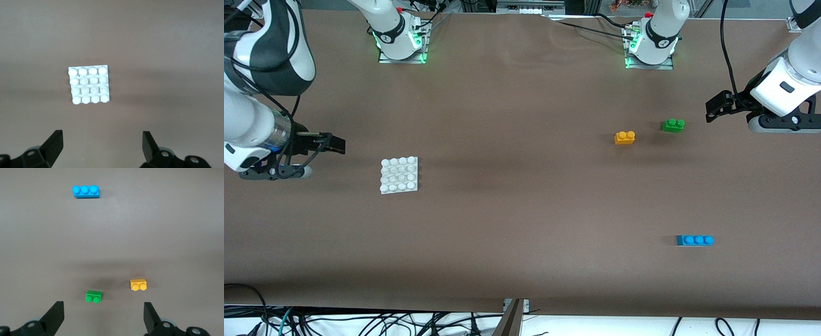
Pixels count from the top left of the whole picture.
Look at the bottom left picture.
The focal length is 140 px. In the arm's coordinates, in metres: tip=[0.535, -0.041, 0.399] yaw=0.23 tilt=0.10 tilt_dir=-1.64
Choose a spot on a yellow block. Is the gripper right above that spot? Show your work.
Yellow block: pixel (138, 284)
Spot straight below the gripper: (113, 250)
Offset right in the image ≈ 0.098 m
Offset up in the image ≈ -0.133 m
Image right, in the arm's axes = (cos(yaw), sin(yaw)) = (cos(0.23), sin(0.23)) = (0.974, 0.228)
Image up, in the arm's axes = (-sin(yaw), cos(yaw)) = (-0.228, 0.974)
Move = offset right × image right + offset up × image up = 0.098 × (0.974, 0.228) + (-0.133) × (-0.228, 0.974) = (0.126, -0.107) m
Goal = tip + move = (0.535, -0.041) + (0.126, -0.107) = (0.661, -0.148) m
Distance to move = √(0.126² + (-0.107)²) = 0.165 m
Lined up (within 0.02 m)? 0.165 ≥ 0.02, so no
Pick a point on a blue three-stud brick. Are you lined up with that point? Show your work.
Blue three-stud brick: pixel (85, 191)
Spot straight below the gripper: (113, 250)
Offset right in the image ≈ -0.095 m
Offset up in the image ≈ 0.222 m
Image right, in the arm's axes = (cos(yaw), sin(yaw)) = (cos(0.23), sin(0.23)) = (0.974, 0.228)
Image up, in the arm's axes = (-sin(yaw), cos(yaw)) = (-0.228, 0.974)
Move = offset right × image right + offset up × image up = -0.095 × (0.974, 0.228) + 0.222 × (-0.228, 0.974) = (-0.143, 0.195) m
Goal = tip + move = (0.535, -0.041) + (-0.143, 0.195) = (0.392, 0.154) m
Distance to move = √((-0.143)² + 0.195²) = 0.242 m
Lined up (within 0.02 m)? 0.242 ≥ 0.02, so no
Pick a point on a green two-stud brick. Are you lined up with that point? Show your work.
Green two-stud brick: pixel (93, 296)
Spot straight below the gripper: (113, 250)
Offset right in the image ≈ -0.082 m
Offset up in the image ≈ -0.182 m
Image right, in the arm's axes = (cos(yaw), sin(yaw)) = (cos(0.23), sin(0.23)) = (0.974, 0.228)
Image up, in the arm's axes = (-sin(yaw), cos(yaw)) = (-0.228, 0.974)
Move = offset right × image right + offset up × image up = -0.082 × (0.974, 0.228) + (-0.182) × (-0.228, 0.974) = (-0.038, -0.196) m
Goal = tip + move = (0.535, -0.041) + (-0.038, -0.196) = (0.497, -0.237) m
Distance to move = √((-0.038)² + (-0.196)²) = 0.200 m
Lined up (within 0.02 m)? 0.200 ≥ 0.02, so no
